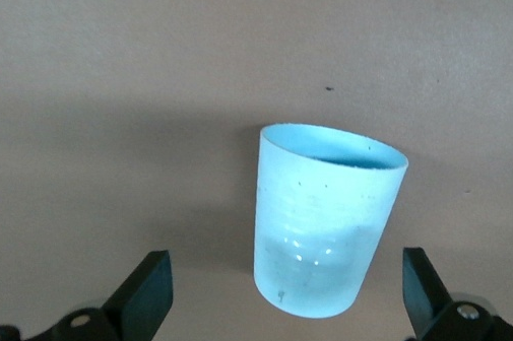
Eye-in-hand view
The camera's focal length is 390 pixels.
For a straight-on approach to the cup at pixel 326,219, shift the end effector 1.7 centimeters right and 1.3 centimeters up.
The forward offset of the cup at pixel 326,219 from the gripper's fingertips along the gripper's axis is 0.8 centimeters.
